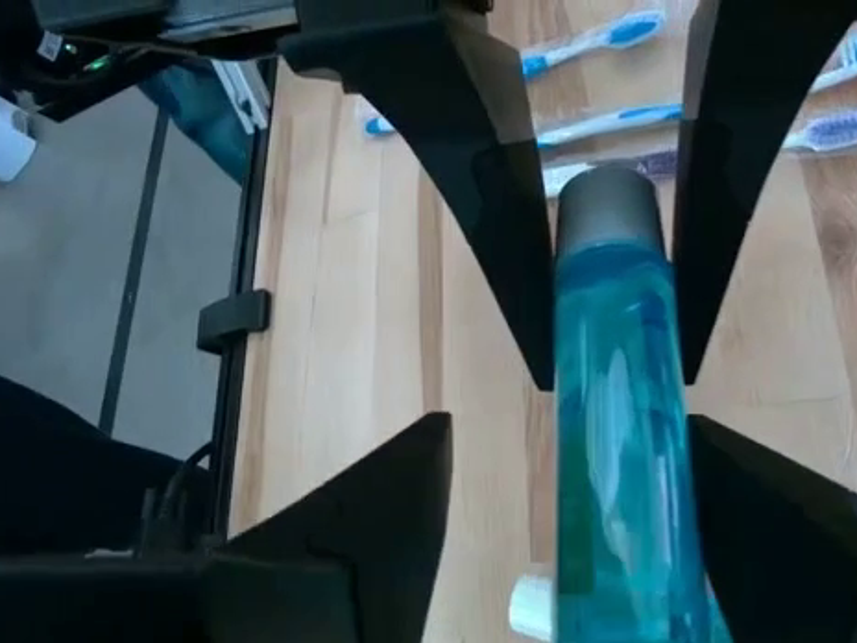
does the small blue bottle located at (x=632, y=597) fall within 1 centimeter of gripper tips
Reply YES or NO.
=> NO
